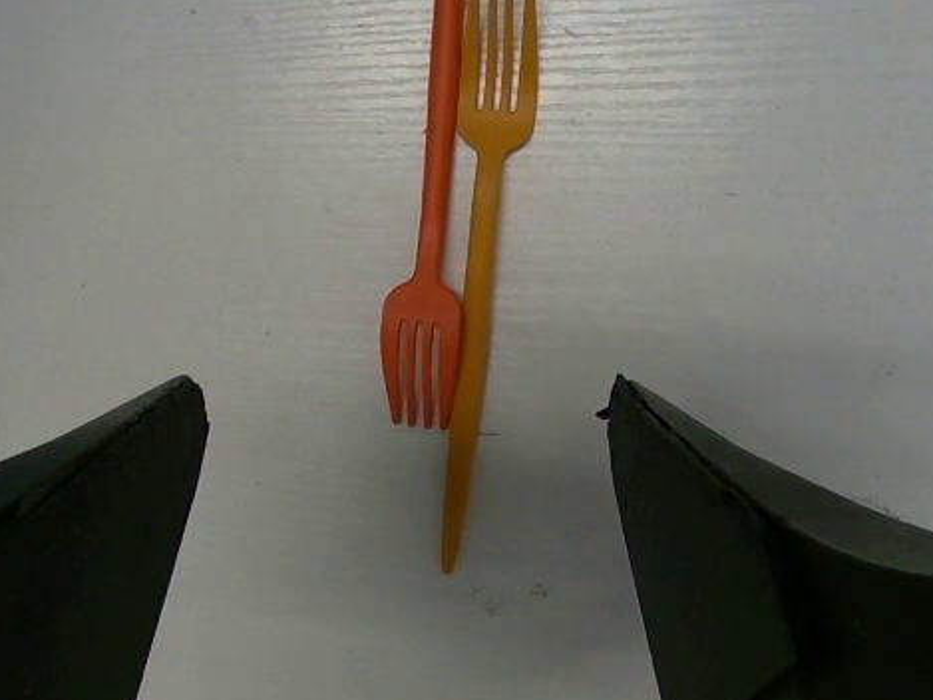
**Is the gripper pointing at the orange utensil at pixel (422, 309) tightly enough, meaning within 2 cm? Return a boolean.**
False

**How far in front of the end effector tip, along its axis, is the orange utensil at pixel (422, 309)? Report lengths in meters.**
0.062 m.

